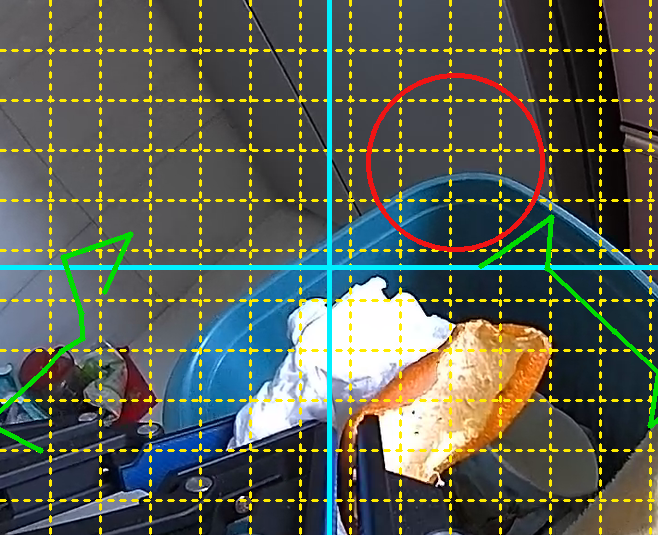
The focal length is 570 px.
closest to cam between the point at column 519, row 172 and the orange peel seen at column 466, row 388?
orange peel seen at column 466, row 388
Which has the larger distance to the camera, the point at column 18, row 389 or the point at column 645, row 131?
point at column 18, row 389
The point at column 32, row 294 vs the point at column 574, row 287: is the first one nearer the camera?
No
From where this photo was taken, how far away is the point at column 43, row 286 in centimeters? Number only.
127.9
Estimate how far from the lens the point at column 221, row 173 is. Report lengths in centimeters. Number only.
145.5
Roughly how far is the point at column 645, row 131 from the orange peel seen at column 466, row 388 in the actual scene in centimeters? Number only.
58.2
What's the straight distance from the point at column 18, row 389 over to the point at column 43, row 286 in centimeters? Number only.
26.2
